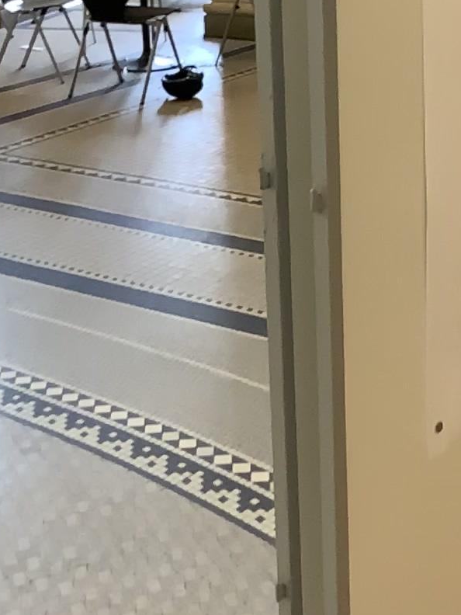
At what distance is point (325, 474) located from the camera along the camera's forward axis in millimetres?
1605

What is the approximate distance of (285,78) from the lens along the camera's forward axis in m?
1.54

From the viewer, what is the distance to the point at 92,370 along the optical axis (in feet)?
11.6

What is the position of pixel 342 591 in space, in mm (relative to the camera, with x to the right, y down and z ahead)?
(149, 370, 1676)

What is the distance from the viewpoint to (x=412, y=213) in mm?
1598

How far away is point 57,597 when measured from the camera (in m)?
2.57

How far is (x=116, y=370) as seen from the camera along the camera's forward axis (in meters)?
3.53

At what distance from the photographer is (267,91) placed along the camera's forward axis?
1551 millimetres

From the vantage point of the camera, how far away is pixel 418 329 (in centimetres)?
167

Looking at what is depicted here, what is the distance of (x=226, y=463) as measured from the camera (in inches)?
119
